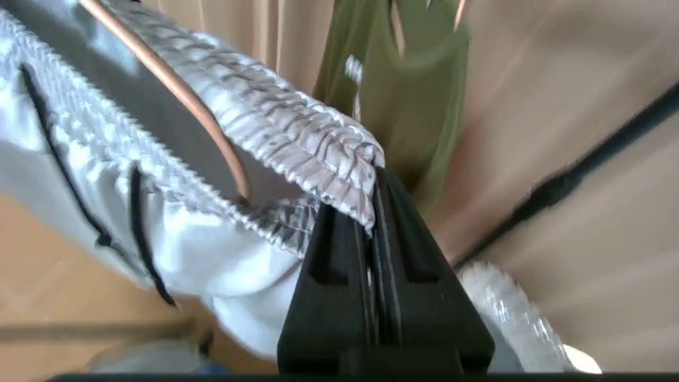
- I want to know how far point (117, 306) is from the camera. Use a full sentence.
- The image puts point (117, 306) at a depth of 94.4 cm.
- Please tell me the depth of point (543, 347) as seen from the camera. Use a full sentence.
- From where the picture was taken, point (543, 347) is about 70.9 cm away.
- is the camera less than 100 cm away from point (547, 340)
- Yep.
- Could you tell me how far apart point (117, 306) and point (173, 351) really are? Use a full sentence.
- The Euclidean distance from point (117, 306) to point (173, 351) measures 31.5 cm.
